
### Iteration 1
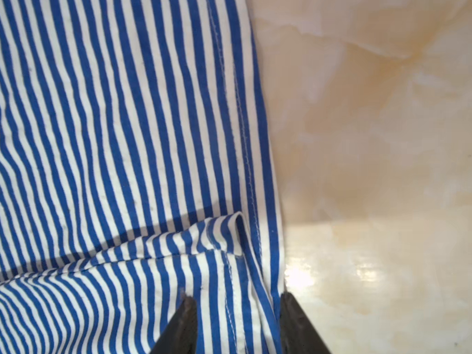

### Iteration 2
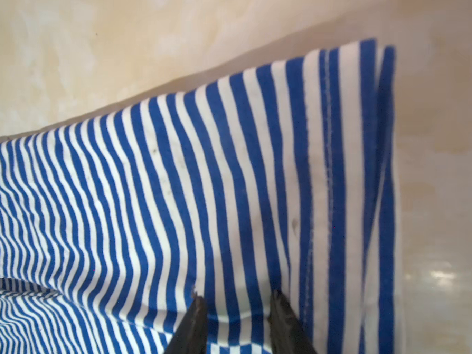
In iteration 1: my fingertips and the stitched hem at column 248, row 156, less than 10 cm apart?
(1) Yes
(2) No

1

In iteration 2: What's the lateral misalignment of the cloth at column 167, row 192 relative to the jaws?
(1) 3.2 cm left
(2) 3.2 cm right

1

